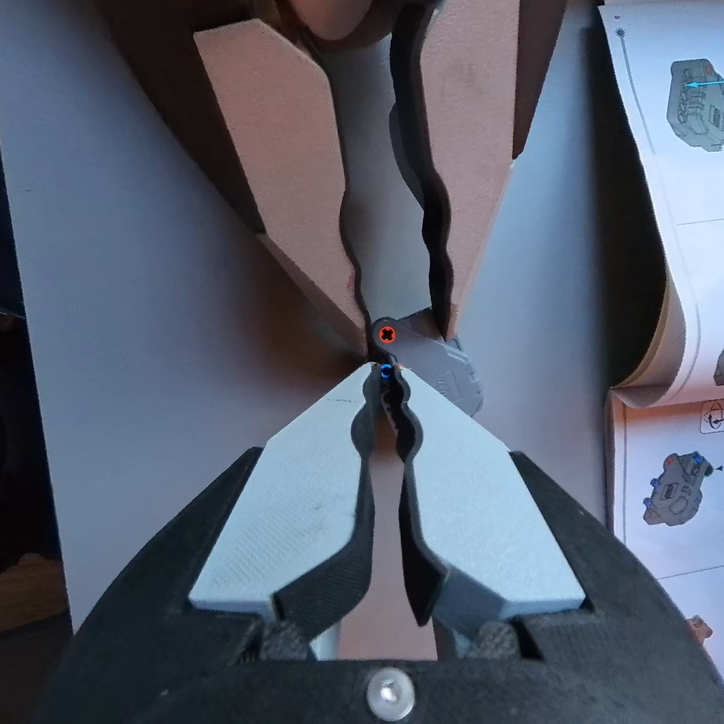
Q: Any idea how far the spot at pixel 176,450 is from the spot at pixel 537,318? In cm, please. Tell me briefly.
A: About 17.0 cm apart.
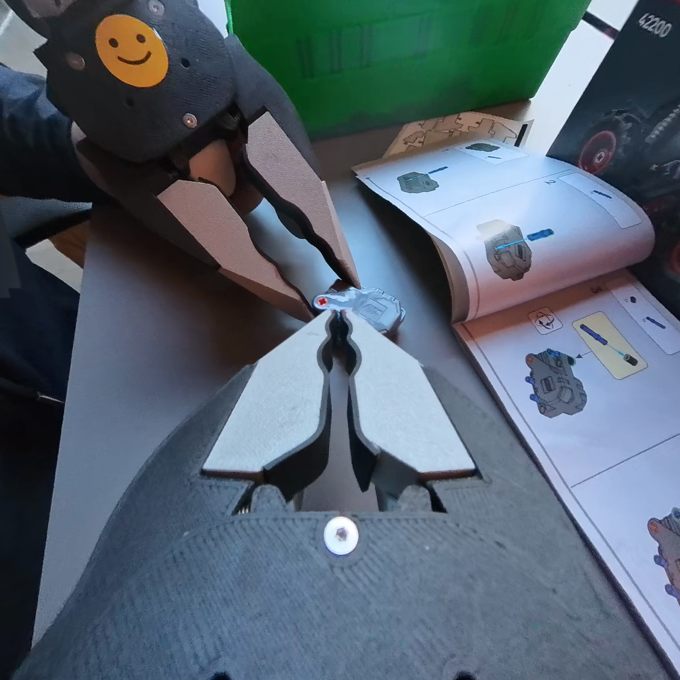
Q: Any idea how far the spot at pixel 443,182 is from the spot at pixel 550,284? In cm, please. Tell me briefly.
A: About 10.5 cm apart.
